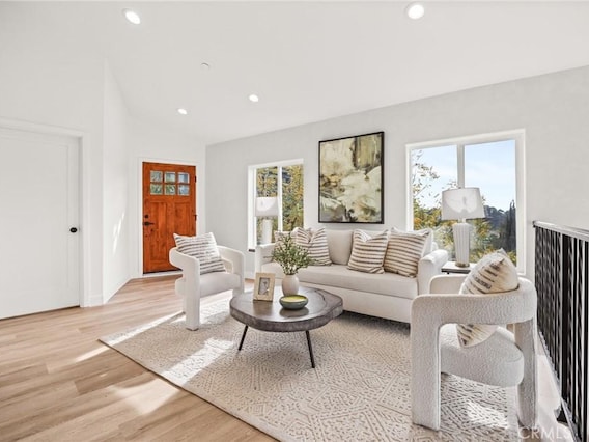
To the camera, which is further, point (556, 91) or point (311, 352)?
point (556, 91)

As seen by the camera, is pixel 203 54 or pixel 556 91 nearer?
pixel 556 91

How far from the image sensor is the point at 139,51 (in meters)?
3.96

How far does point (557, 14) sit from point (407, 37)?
1.13m

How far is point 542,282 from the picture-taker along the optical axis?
2.69 meters

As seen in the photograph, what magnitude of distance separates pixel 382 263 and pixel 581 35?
2574 mm

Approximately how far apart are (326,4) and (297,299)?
2543 mm

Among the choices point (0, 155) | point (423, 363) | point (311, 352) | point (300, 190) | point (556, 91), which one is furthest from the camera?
point (300, 190)

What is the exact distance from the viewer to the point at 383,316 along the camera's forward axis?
10.00 ft

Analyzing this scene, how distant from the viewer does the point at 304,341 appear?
276 cm

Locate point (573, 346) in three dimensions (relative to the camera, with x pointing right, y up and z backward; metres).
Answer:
(1.44, -0.64, -1.59)

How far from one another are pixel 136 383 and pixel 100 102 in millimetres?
3455

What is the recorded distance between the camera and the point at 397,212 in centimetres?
402

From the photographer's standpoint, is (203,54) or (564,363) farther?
(203,54)

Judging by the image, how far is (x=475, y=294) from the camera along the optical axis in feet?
5.11

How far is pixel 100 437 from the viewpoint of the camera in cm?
165

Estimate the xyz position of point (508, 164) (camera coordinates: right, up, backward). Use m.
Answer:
(2.30, 0.61, -3.33)

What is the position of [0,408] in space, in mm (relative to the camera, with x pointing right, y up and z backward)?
(-1710, -1092, -1944)

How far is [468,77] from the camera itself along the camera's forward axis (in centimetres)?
325

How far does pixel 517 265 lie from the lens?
322cm

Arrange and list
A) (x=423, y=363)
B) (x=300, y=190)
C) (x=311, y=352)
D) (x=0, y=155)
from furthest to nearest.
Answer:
1. (x=300, y=190)
2. (x=0, y=155)
3. (x=311, y=352)
4. (x=423, y=363)

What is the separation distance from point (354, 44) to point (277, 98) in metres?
1.48

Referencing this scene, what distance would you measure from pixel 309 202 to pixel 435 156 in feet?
6.31
